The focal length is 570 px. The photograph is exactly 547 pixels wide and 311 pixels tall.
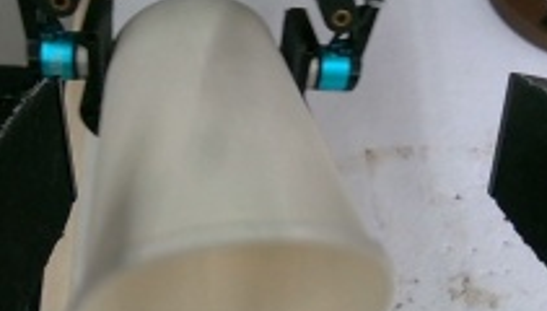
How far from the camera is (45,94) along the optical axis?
0.310 feet

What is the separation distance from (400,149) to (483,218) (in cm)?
4.9

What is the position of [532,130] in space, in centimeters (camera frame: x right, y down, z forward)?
(4.5, -0.4, 10.0)

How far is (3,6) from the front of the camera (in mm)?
1094

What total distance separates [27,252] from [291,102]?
7.2cm

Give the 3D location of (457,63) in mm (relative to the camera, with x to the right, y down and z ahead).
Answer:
(96, -49, 301)

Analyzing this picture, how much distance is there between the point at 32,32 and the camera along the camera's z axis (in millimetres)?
160

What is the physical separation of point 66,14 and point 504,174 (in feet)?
0.397

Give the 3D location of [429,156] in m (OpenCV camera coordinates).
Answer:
(0.074, 0.000, 0.277)

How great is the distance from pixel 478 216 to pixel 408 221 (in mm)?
32

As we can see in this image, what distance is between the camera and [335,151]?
276mm

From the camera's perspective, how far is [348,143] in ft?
0.915

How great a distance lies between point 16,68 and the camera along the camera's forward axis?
51.3 cm

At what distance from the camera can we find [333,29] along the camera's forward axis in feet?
0.550

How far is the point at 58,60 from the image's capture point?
0.529 feet

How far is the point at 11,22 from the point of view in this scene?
107.7 centimetres

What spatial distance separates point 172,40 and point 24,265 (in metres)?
0.078
